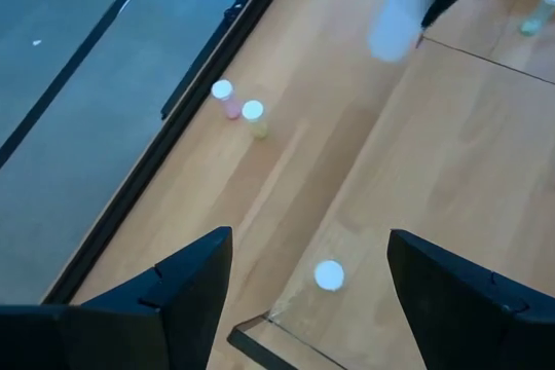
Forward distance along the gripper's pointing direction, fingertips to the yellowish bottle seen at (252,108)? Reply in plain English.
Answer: The yellowish bottle seen at (252,108): 0.329 metres.
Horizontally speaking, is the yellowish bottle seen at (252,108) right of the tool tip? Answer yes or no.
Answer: no
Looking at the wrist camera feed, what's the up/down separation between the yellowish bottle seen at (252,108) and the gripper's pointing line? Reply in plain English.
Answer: Just 0.007 metres up.
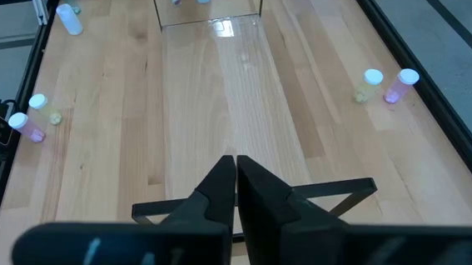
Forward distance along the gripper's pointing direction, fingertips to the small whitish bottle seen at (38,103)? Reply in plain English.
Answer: The small whitish bottle seen at (38,103): 0.330 metres.
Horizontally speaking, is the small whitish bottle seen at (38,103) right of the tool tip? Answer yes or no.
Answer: no
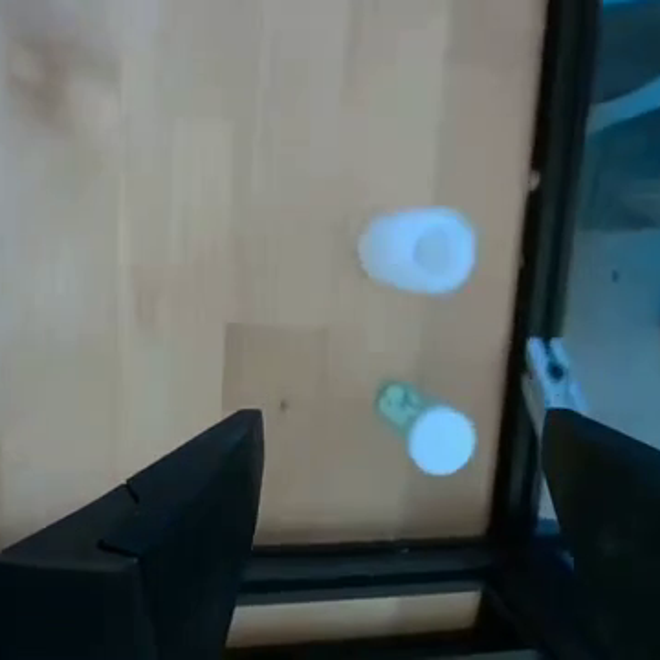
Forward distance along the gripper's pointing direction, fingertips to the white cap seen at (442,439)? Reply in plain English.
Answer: The white cap seen at (442,439): 0.111 metres.
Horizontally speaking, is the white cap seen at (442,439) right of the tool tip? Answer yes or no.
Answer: yes
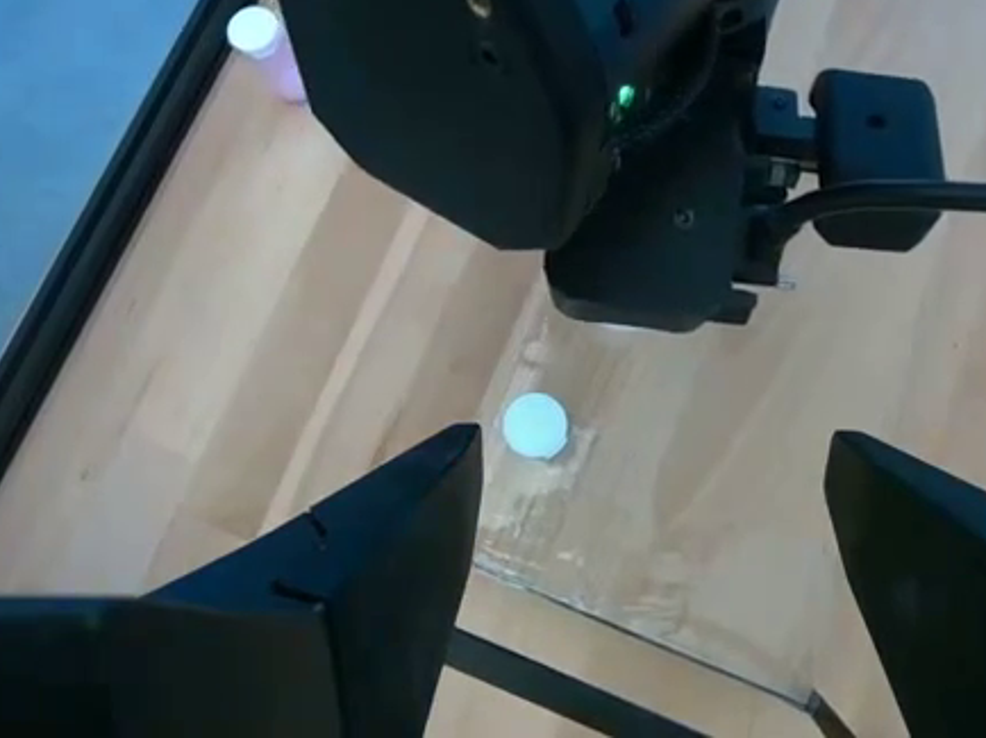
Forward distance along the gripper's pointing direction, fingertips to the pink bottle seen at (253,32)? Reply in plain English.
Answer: The pink bottle seen at (253,32): 0.326 metres.
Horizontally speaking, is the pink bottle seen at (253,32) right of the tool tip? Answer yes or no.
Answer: no
